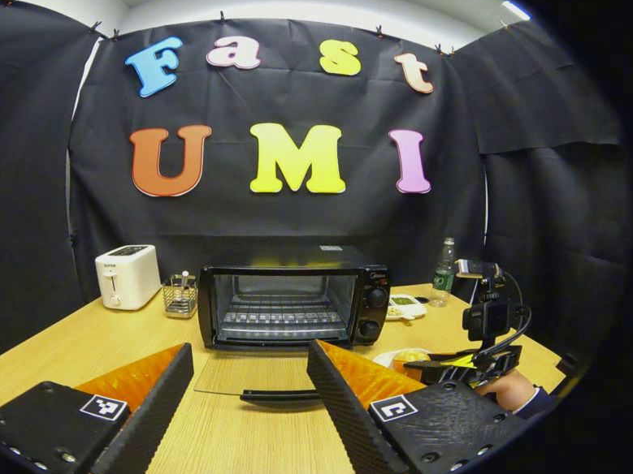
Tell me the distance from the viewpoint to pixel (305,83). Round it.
85cm
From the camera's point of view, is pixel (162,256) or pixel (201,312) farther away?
Pixel (162,256)
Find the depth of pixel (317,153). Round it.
89cm
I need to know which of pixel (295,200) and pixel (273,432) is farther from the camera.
Pixel (295,200)
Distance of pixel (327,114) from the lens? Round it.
89cm
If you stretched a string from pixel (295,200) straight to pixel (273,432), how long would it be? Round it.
77cm
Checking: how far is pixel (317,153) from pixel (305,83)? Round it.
35cm
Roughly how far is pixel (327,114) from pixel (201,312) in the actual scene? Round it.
88cm
